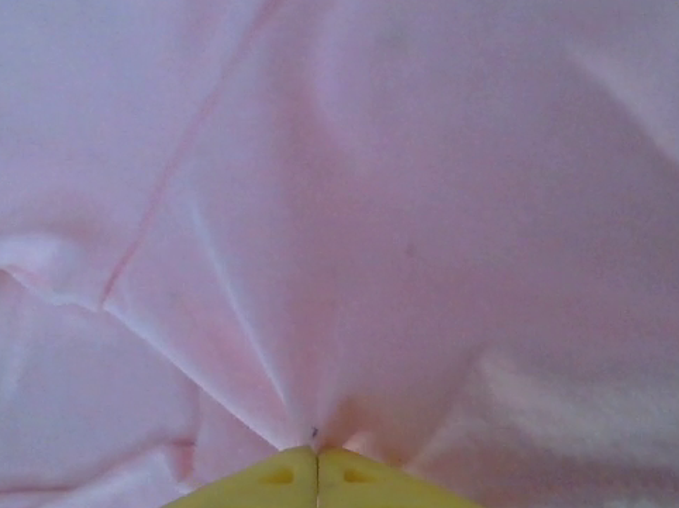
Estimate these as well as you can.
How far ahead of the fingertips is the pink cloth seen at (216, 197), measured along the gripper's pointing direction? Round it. 2 inches ahead.
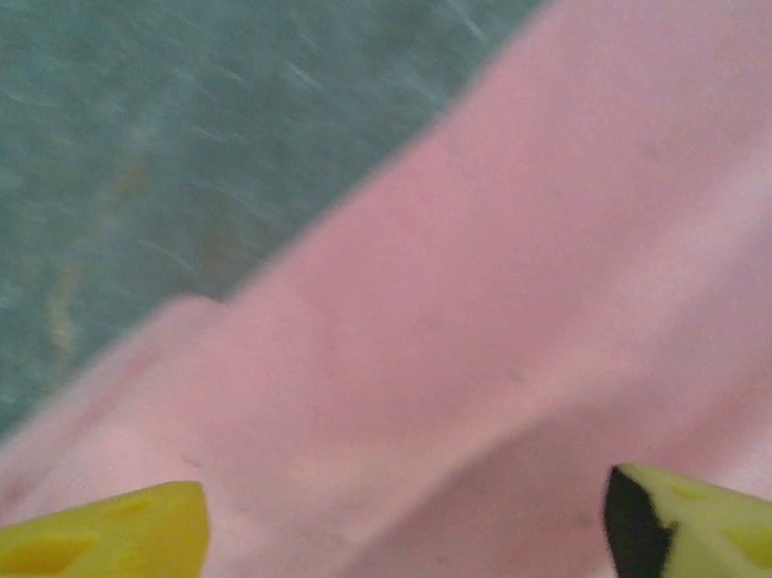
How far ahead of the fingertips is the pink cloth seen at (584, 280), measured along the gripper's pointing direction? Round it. 3 inches ahead.
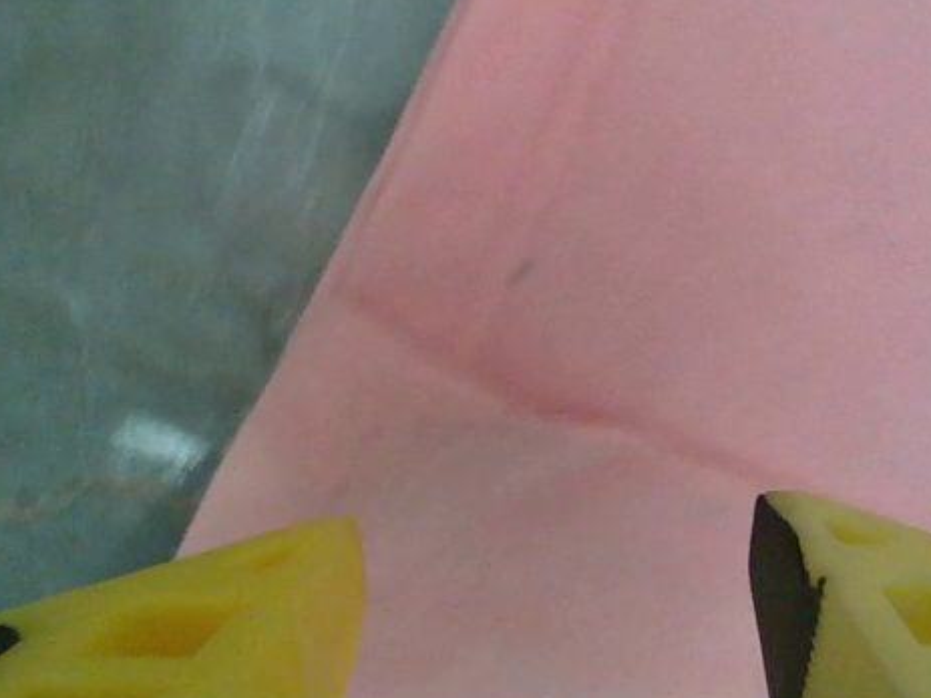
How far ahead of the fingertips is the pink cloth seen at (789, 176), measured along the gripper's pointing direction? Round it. 2 inches ahead.
